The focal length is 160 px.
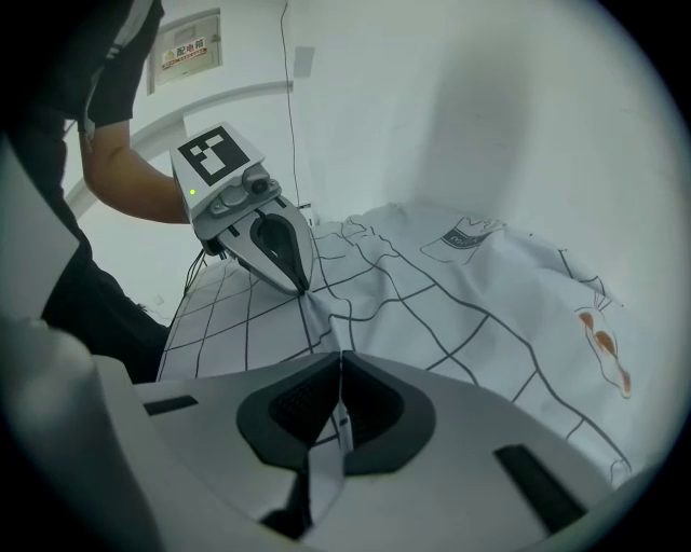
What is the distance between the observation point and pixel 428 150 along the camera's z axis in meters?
0.34

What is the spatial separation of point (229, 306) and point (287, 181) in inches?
41.49

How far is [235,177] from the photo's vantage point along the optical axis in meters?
0.13

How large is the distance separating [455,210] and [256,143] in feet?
3.75

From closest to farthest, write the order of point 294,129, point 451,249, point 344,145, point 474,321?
point 474,321 < point 451,249 < point 344,145 < point 294,129

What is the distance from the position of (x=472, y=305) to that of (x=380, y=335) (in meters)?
0.10

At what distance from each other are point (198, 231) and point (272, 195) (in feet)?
0.30

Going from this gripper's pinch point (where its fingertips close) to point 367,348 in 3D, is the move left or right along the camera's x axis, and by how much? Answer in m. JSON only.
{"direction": "right", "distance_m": 0.027}

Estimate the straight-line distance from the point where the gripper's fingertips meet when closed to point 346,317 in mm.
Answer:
61

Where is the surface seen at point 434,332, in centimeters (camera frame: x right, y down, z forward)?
(8.1, 5.2, 13.2)

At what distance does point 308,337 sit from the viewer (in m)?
0.16

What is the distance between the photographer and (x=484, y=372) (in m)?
0.10

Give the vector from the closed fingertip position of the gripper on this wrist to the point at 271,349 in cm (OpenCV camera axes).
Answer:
(-6.8, 2.4, 4.5)

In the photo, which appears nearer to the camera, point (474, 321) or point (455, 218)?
point (474, 321)

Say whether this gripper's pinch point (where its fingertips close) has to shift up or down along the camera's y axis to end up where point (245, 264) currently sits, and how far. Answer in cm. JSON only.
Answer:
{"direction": "up", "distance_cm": 6.4}

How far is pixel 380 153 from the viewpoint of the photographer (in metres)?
0.48

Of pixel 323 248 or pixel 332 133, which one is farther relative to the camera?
pixel 332 133

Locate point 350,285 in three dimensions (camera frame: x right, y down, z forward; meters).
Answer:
(0.007, 0.012, 0.206)

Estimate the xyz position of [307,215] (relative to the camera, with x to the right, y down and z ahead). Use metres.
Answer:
(-0.265, -0.426, 1.097)

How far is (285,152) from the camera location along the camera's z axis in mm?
882

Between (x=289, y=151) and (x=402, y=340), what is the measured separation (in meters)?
1.22

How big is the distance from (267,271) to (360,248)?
0.497 feet

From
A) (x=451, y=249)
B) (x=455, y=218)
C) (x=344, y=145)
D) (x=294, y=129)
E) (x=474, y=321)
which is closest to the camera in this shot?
(x=474, y=321)

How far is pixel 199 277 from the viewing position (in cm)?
29.9

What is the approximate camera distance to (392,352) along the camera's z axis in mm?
128

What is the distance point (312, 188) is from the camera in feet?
3.53
